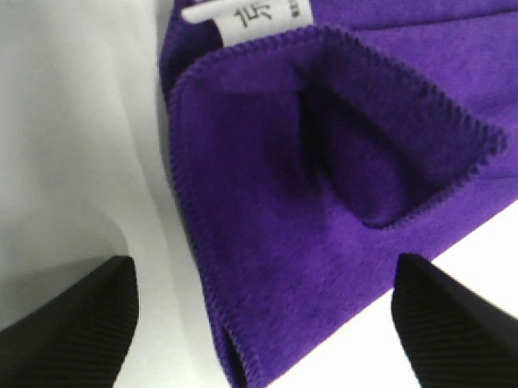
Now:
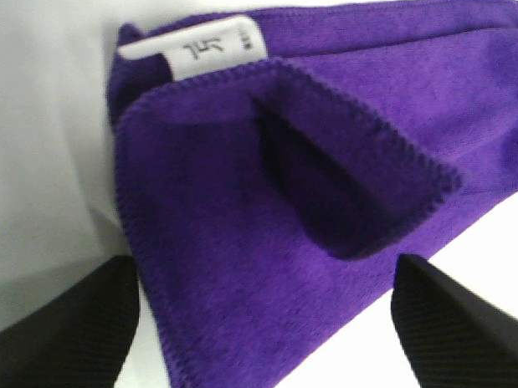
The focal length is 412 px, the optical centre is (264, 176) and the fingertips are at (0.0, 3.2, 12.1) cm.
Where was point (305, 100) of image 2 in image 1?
[352, 66]
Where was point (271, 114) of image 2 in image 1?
[315, 84]
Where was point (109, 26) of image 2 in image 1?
out of view
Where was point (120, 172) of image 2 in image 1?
[173, 136]
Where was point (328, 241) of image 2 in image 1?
[367, 209]
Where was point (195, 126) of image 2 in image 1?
[241, 96]
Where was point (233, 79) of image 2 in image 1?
[281, 45]
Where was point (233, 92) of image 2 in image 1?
[279, 61]
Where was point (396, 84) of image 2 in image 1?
[432, 63]
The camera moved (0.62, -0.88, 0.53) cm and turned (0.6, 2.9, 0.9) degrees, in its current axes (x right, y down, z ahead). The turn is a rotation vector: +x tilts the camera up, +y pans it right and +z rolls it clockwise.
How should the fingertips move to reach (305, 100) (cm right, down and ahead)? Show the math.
In image 1: (352, 66)
Lens distortion: small
Corrected for the turn = (352, 66) rotated by (-0.6, -2.9, -0.9) degrees = (329, 70)
Parallax in y = 70 - 100 = -30 px
Pixels from centre = 70 - 176 = -106 px
Depth = (focal length * move down - pixels from centre * move ahead) / parallax = (412 * (-0.88) - (-106) * 0.53) / (-30) = (-362.56 - (-56.18)) / (-30) = -306.38 / (-30) = 10.2 cm
Right of the camera = (x - centre x) * depth / focal length = (305 - 264) * 10.2 / 412 = 1.0 cm
Down from the camera = (y - centre y) * depth / focal length = (100 - 176) * 10.2 / 412 = -1.9 cm
From the fingertips = (right, down, depth) - fingertips = (1.0, -1.9, 10.2) - (0.0, 3.2, 12.1) = (1.0, -5.1, -1.9) cm
Between the fingers? no
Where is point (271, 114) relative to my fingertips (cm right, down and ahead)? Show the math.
In image 1: (315, 84)
Lens distortion: small
Corrected for the turn = (315, 84) rotated by (-0.6, -2.9, -0.9) degrees = (292, 88)
Parallax in y = 88 - 114 = -26 px
Pixels from centre = 88 - 176 = -88 px
Depth = (focal length * move down - pixels from centre * move ahead) / parallax = (412 * (-0.88) - (-88) * 0.53) / (-26) = (-362.56 - (-46.64)) / (-26) = -315.92 / (-26) = 12.2 cm
Right of the camera = (x - centre x) * depth / focal length = (271 - 264) * 12.2 / 412 = 0.2 cm
Down from the camera = (y - centre y) * depth / focal length = (114 - 176) * 12.2 / 412 = -1.8 cm
From the fingertips = (right, down, depth) - fingertips = (0.2, -1.8, 12.2) - (0.0, 3.2, 12.1) = (0.2, -5.0, 0.1) cm
Between the fingers? no
